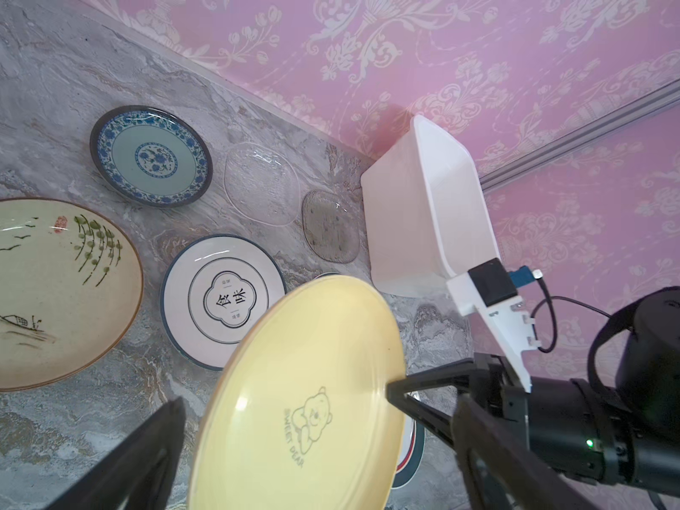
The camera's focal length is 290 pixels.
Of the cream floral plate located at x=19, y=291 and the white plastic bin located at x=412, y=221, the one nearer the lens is the cream floral plate.
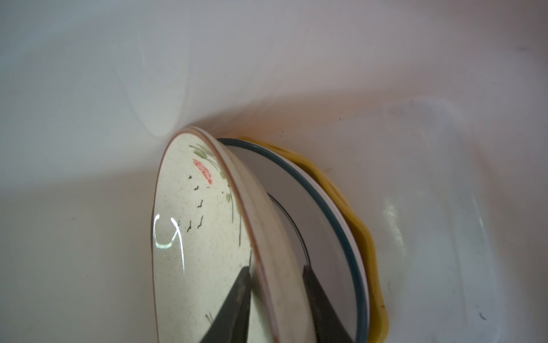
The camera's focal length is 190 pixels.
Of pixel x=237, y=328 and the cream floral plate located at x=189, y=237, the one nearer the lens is pixel x=237, y=328.
